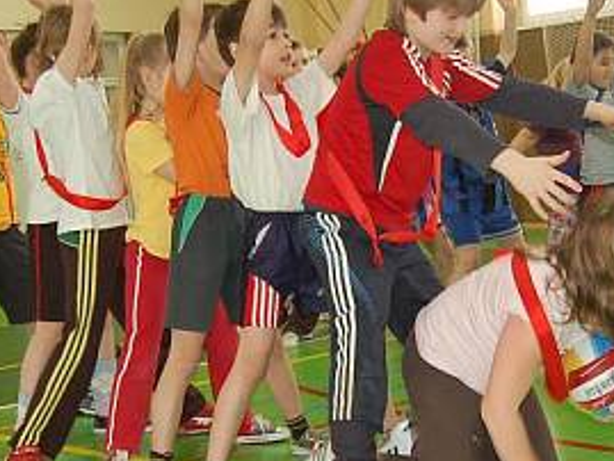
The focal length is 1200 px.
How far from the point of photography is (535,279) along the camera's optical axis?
3.10 metres

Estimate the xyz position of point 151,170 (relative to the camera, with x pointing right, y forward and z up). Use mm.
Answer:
(-528, 4184, 205)

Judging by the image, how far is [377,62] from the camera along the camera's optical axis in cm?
322

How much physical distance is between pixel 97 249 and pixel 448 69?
1517mm

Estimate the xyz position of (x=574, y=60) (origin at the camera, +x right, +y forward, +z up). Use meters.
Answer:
(1.44, 6.42, 0.92)

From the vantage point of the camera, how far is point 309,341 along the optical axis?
6915 mm

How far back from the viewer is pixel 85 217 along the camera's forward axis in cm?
423

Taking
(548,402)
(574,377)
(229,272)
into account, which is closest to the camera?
(574,377)

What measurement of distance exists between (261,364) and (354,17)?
1.11 metres

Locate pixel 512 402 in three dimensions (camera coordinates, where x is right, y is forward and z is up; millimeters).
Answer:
(524, 3019, -440)

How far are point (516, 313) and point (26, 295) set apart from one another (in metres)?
3.12

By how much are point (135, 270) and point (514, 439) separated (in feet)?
5.51

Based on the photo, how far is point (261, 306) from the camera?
3.79 meters

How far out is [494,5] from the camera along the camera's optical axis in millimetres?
13990

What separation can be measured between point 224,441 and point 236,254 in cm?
59

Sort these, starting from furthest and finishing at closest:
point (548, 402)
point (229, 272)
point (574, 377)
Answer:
point (548, 402) → point (229, 272) → point (574, 377)

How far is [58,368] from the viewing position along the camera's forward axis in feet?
13.8

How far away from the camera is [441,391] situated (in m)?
3.34

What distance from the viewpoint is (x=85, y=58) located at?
164 inches

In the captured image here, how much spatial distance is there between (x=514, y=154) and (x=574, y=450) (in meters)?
1.58

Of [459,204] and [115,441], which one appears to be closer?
[115,441]

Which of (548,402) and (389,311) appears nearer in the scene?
(389,311)

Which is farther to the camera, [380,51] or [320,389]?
[320,389]
